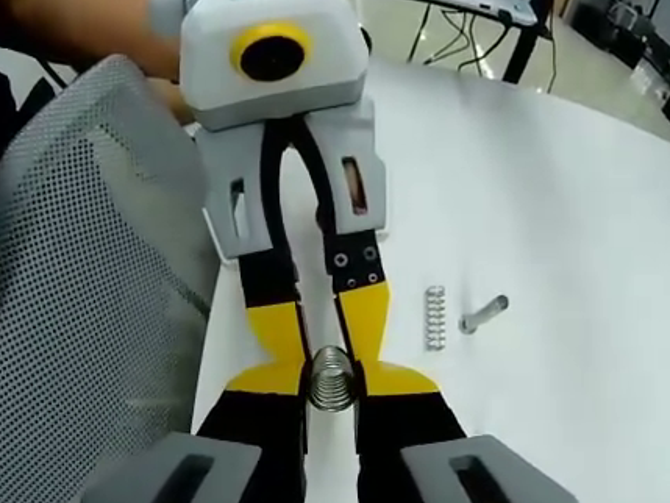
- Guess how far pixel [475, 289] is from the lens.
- 27.4 cm
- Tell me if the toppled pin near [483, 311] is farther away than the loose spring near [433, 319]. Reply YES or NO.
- NO
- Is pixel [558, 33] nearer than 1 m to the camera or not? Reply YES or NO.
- NO
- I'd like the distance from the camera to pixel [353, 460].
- 20.3 cm
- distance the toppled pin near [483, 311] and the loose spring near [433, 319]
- 4.6 cm
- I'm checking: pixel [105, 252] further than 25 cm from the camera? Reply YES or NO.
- NO
